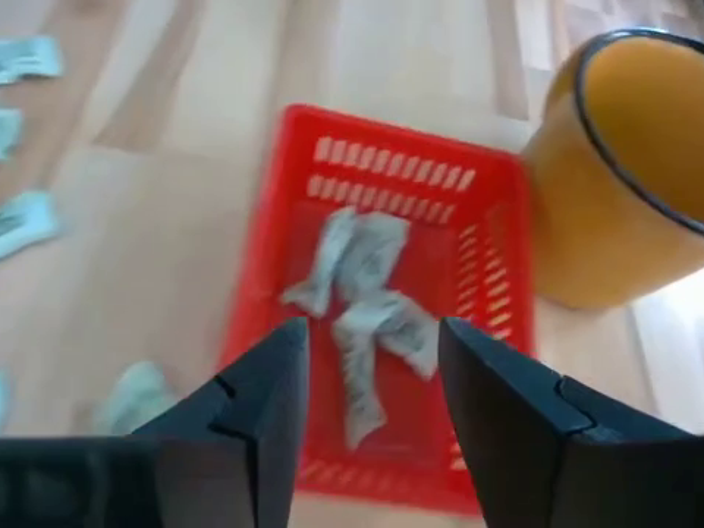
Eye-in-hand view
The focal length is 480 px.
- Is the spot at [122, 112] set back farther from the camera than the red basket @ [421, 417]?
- Yes
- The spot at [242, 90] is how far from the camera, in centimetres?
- Roughly 27.8 cm
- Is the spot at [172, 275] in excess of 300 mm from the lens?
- No
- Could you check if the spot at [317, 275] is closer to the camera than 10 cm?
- No
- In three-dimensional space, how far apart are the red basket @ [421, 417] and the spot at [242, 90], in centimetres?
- Roughly 20.5 cm
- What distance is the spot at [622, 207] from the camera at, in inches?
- Roughly 7.3 in
